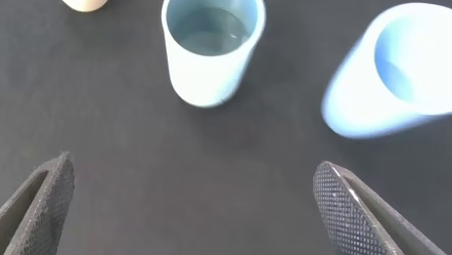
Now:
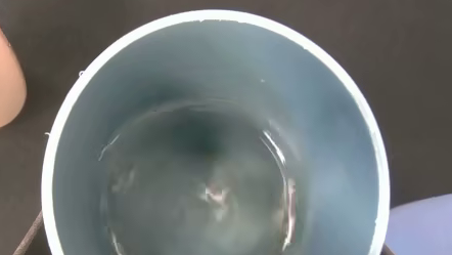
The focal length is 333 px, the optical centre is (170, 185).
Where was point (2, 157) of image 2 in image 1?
[92, 29]
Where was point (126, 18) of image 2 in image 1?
out of view
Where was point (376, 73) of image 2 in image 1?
out of view
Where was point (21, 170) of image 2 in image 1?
[104, 38]
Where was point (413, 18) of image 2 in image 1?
out of view
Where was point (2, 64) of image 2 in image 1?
out of view
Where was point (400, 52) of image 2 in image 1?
out of view
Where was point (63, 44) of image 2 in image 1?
out of view
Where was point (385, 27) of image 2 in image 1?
out of view
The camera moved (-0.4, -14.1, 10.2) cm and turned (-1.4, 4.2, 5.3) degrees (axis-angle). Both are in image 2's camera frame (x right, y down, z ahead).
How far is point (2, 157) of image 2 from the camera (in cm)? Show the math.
Match in image 1: (92, 29)
Lens distortion: small
With the camera's turn undone = (92, 29) rotated by (1.4, -4.2, -5.3) degrees = (50, 25)
Parallax in y = 25 - 157 = -132 px
Pixels from centre = 25 - 185 = -160 px
Depth = (focal length * move down - pixels from centre * move ahead) / parallax = (333 * (-14.1) - (-160) * 10.2) / (-132) = (-4695.3 - (-1632)) / (-132) = -3063.3 / (-132) = 23.2 cm
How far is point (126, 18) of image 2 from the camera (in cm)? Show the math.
Match in image 1: out of view, so can't triangulate
Depth ≈ 24.6 cm
